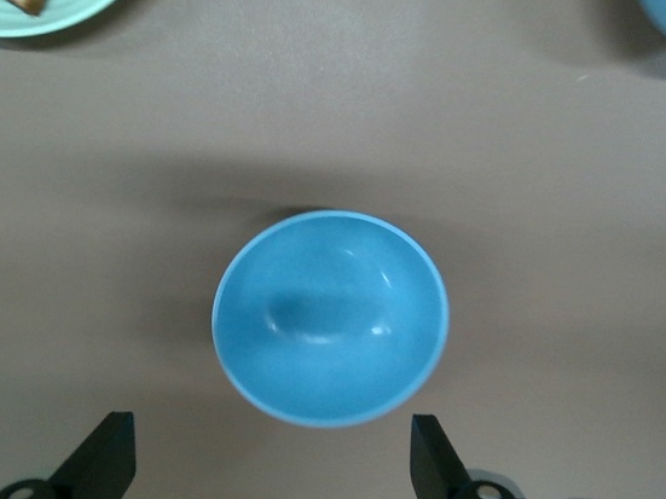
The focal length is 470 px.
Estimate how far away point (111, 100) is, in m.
0.275
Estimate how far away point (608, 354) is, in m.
0.349
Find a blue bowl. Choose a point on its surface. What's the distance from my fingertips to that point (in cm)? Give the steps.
Where the fingertips would meet: at (275, 423), depth: about 16.4 cm
Blue bowl: at (331, 317), depth: about 30.8 cm
Forward = object depth - fingertip depth = 30.8 - 16.4 = 14.4 cm
Right of the fingertips: about 2.8 cm
Down from the fingertips: about -1.6 cm
Distance = sqrt(forward^2 + right^2 + down^2) = sqrt(14.4^2 + 2.8^2 + (-1.6)^2) = 14.8 cm
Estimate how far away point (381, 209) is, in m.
0.306
